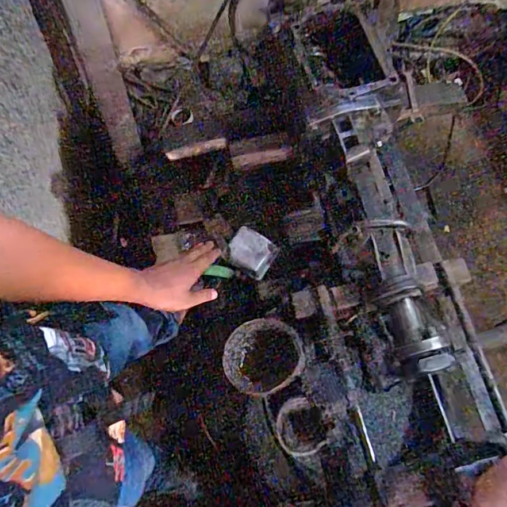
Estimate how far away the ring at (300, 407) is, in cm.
67.2
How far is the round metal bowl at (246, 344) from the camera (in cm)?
69.7
